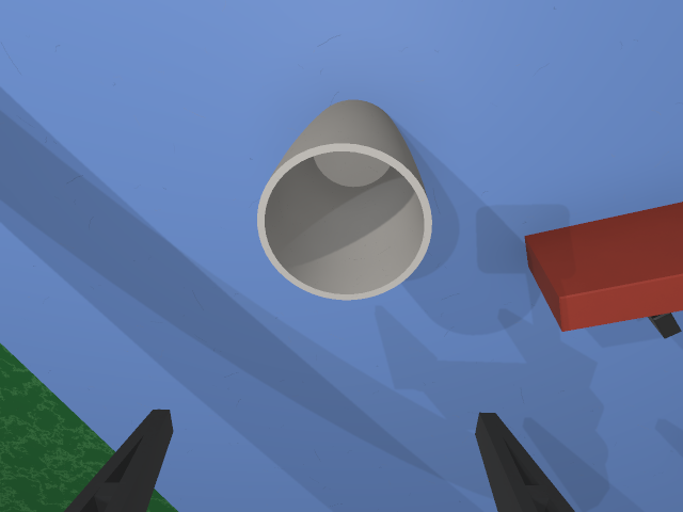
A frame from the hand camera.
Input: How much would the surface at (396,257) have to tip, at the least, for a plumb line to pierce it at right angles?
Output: 88 deg
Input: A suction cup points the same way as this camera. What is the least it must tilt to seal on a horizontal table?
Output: 30 deg
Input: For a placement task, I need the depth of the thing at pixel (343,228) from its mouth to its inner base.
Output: 10 centimeters
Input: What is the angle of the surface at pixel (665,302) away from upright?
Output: 90 deg
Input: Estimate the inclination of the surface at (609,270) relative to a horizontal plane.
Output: 90 deg
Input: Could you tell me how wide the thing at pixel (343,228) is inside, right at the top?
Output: 6 centimeters
